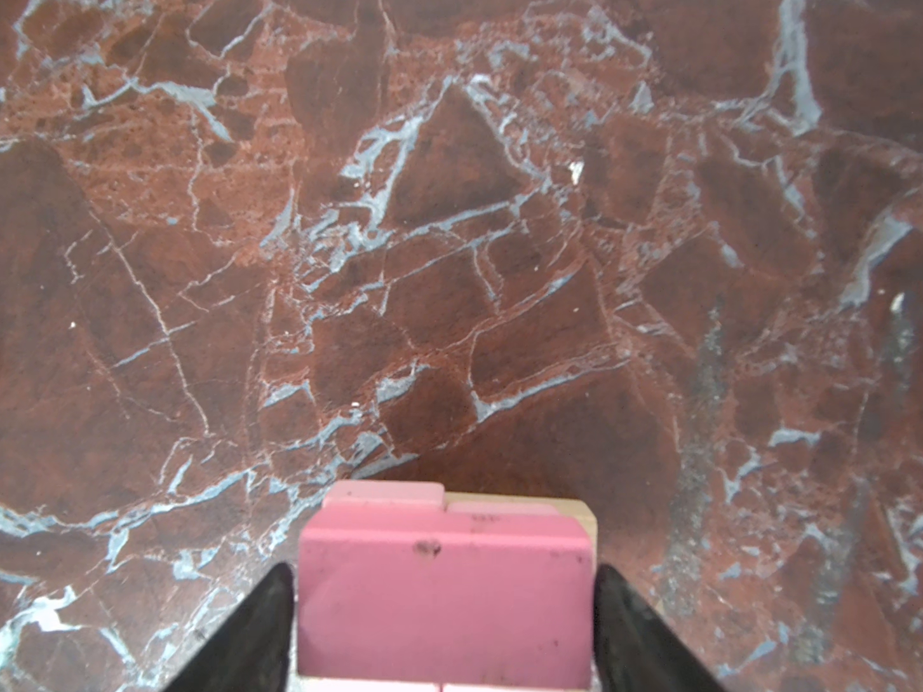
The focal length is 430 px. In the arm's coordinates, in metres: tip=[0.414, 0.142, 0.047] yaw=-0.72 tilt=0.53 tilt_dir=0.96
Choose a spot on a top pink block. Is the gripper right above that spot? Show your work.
Top pink block: pixel (443, 607)
Spot straight below the gripper: (433, 584)
Offset right in the picture: about 0.002 m
Offset up in the picture: about -0.001 m
Picture right, in the arm's axes = (cos(yaw), sin(yaw)) = (cos(-0.72), sin(-0.72)) = (0.752, -0.659)
Picture up, in the arm's axes = (-sin(yaw), cos(yaw)) = (0.659, 0.752)
Move = offset right * picture right + offset up * picture up = 0.002 * (0.752, -0.659) + (-0.001) * (0.659, 0.752) = (0.001, -0.002) m
Goal = tip + move = (0.414, 0.142) + (0.001, -0.002) = (0.415, 0.140) m
Distance to move = sqrt(0.001^2 + (-0.002)^2) = 0.002 m
Lined up (within 0.02 m)? 0.002 < 0.02, so yes
